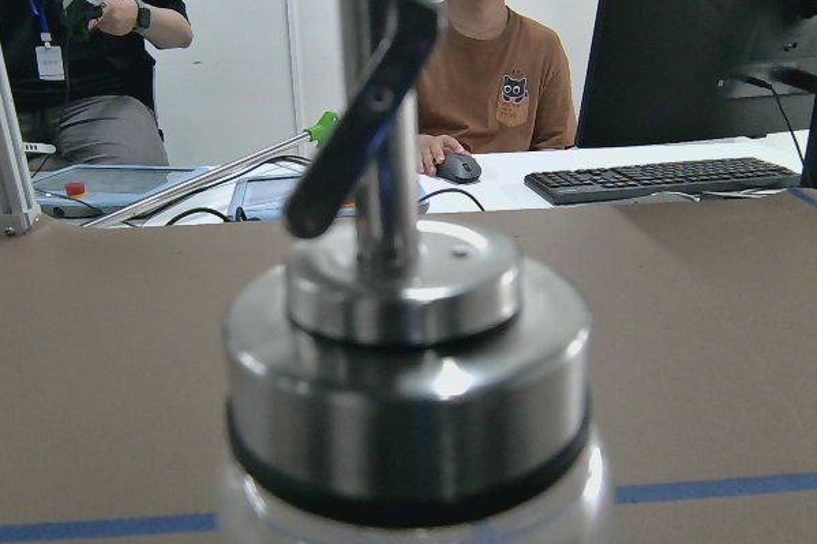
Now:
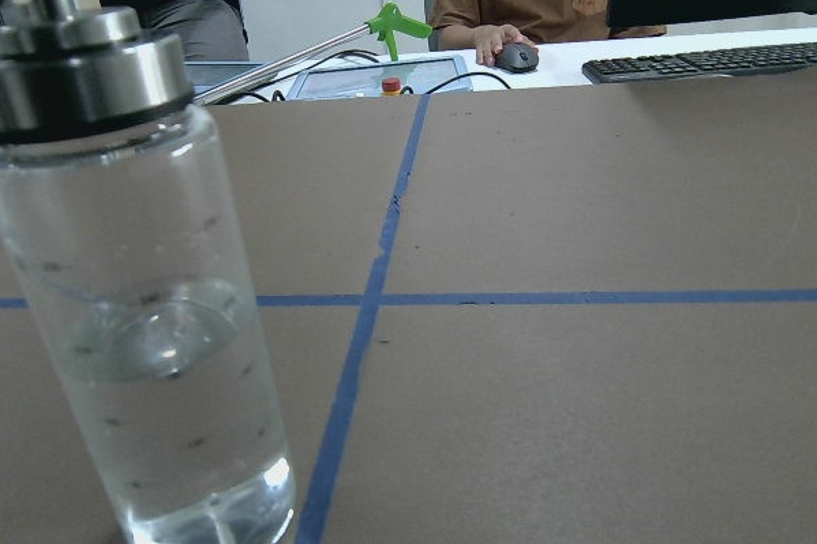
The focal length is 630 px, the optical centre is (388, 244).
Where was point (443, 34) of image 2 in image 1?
hidden
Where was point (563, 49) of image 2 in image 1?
[497, 159]
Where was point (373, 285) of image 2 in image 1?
hidden
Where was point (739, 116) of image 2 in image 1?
[747, 244]
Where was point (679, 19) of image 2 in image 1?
[644, 142]
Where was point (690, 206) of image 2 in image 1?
[769, 355]
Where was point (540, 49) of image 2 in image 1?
[477, 159]
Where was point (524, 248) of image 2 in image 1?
[626, 418]
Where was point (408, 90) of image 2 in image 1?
hidden
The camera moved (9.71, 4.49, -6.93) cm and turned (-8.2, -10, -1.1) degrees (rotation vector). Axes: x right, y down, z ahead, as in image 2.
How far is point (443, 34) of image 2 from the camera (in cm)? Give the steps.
Match in image 1: hidden, so can't triangulate
Estimated depth: about 147.4 cm
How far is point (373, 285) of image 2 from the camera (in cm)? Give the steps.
Match in image 1: hidden, so can't triangulate
Estimated depth: about 35.9 cm
